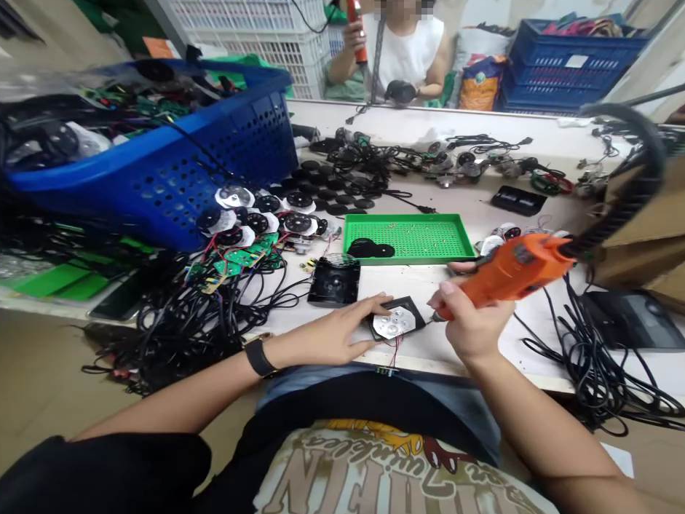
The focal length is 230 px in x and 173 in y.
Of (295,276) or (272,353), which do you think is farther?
(295,276)

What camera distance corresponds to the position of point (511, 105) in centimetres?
159.3

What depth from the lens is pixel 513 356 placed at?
30.9 centimetres

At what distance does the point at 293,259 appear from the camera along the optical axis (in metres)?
0.475

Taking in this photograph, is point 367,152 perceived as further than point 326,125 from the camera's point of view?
No

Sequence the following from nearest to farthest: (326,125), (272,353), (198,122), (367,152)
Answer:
(272,353), (198,122), (367,152), (326,125)

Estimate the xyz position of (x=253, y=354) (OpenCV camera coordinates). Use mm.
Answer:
(-96, 145, 281)

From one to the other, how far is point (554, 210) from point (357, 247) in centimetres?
45.2

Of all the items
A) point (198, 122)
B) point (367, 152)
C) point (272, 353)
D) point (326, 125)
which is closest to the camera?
point (272, 353)

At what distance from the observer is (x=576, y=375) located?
10.29 inches

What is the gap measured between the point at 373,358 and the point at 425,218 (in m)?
0.377

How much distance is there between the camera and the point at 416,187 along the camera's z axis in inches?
23.17

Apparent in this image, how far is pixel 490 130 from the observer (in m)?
0.764

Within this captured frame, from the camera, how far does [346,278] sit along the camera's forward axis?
416 millimetres

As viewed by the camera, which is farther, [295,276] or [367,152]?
[367,152]

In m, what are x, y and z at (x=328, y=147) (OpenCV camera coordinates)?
(-0.036, -0.435, 0.727)

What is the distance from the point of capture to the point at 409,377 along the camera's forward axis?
1.337 ft

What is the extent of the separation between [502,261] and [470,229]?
35.6cm

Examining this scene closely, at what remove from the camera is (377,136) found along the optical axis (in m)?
0.796

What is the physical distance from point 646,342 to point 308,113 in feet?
4.037

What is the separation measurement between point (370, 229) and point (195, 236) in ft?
1.065

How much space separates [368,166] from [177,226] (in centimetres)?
47.5

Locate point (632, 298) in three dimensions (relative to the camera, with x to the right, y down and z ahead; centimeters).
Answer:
(42.7, 8.1, 27.7)
